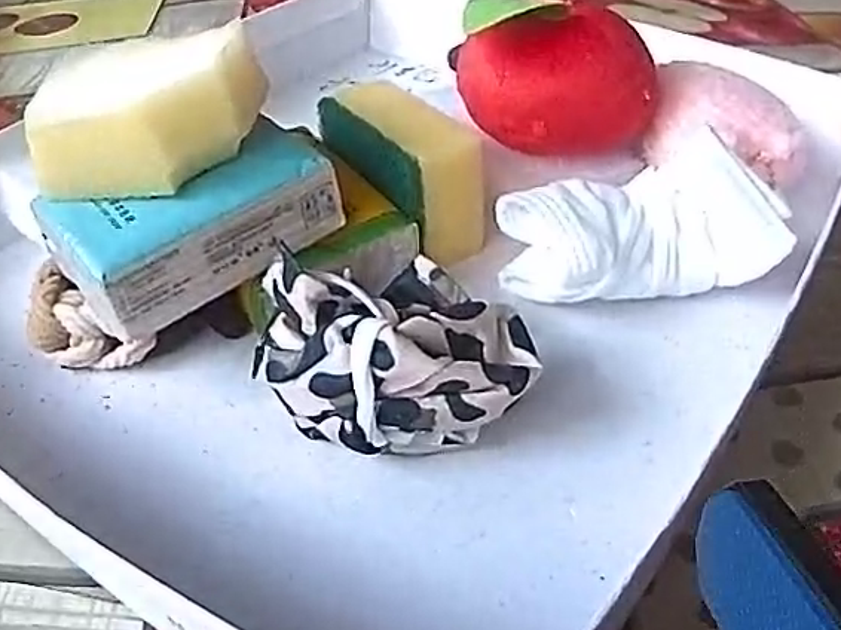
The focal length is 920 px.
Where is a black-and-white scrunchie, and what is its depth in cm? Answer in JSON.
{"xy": [398, 360], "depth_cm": 20.2}
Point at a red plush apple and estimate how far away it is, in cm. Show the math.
Location: (562, 78)
Opposite edges: (454, 72), (657, 86)
Span in pixels = sqrt((657 - 454)**2 + (86 - 72)**2) = 203 px
True span ~ 6.8 cm
Depth = focal length * true span / span in pixels = 920 * 6.8 / 203 = 30.8 cm
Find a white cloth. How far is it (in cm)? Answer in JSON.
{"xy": [644, 234], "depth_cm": 25.4}
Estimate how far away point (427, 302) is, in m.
0.239
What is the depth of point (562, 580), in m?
0.188
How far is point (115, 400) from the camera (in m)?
0.247
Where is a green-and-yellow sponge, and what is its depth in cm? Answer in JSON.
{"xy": [413, 159], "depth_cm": 26.5}
